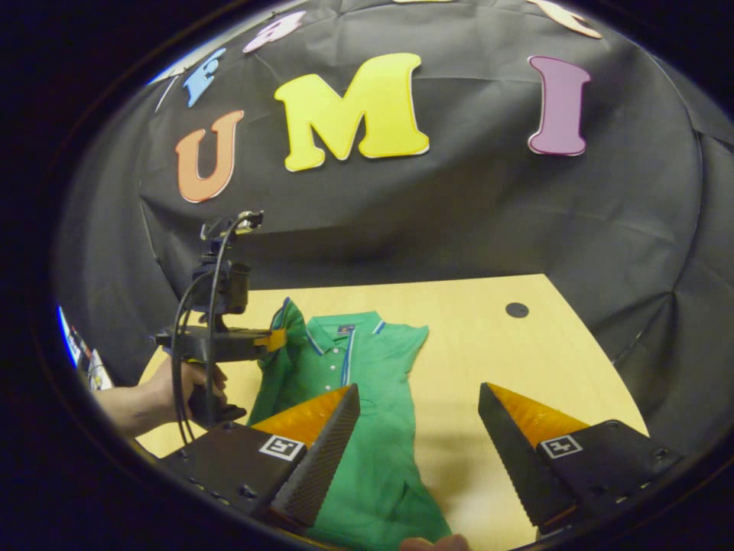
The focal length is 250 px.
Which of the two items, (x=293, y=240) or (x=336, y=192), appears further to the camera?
(x=293, y=240)

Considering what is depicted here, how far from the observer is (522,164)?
1.266 ft

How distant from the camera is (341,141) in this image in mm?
467

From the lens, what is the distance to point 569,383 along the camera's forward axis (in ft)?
0.864

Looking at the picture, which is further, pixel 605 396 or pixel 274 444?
pixel 605 396

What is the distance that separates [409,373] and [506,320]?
23.6 centimetres

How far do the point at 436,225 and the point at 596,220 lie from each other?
0.414m

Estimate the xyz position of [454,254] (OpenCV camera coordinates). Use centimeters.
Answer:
(21.5, -6.0, 57.5)

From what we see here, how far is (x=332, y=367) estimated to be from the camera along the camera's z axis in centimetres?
40.3

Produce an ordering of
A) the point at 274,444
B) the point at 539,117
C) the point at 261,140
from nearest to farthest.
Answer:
the point at 274,444 → the point at 539,117 → the point at 261,140

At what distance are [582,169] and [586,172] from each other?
0.013m

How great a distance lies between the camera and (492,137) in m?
0.369

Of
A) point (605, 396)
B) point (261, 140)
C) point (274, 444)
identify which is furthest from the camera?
point (261, 140)

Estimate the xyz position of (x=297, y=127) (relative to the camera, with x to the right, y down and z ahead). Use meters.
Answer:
(-0.188, -0.394, 0.466)

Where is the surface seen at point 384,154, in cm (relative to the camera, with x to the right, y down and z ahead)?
(2.5, -29.1, 46.1)

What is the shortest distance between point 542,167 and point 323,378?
644 millimetres

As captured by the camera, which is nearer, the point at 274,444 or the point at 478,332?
the point at 274,444

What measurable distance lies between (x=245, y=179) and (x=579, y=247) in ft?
2.950

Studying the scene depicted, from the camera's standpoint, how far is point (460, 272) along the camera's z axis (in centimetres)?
60.1

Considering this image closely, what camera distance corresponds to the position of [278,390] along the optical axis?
35.2 centimetres

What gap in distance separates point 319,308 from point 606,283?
745 millimetres

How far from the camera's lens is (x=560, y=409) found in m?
0.231

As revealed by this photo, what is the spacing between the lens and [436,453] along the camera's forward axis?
240 millimetres
